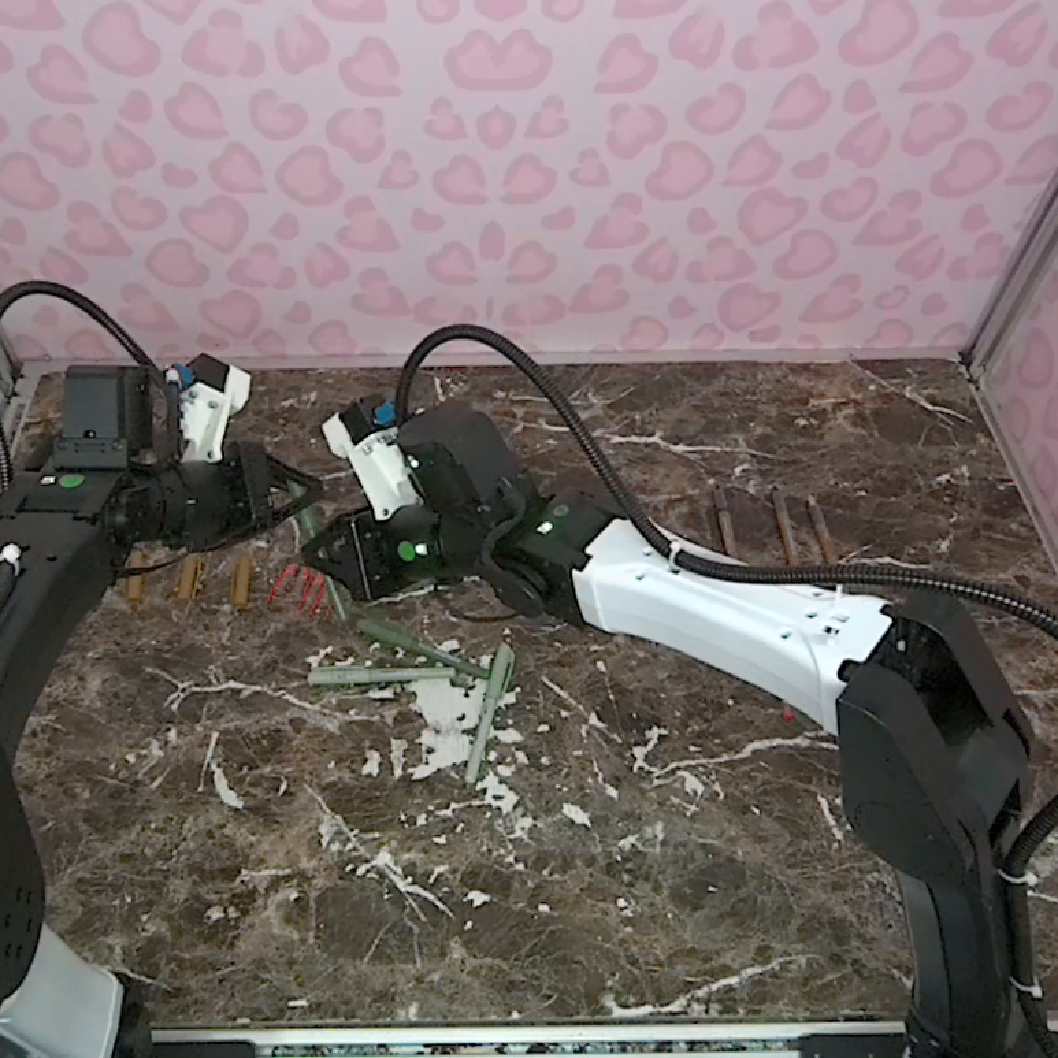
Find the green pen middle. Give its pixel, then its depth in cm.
(400, 635), 99.6 cm
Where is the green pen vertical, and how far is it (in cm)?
(502, 667), 96.9 cm
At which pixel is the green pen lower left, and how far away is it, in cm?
(325, 674), 96.5 cm
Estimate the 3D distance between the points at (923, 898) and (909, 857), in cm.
6.3
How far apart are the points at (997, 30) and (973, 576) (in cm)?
52.8
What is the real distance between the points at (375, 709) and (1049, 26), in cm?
89.4
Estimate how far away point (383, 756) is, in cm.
92.0
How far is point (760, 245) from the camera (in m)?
1.152
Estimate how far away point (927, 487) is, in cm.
111.0
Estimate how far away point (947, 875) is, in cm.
51.4
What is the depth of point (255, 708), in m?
0.954
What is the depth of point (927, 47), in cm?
97.2
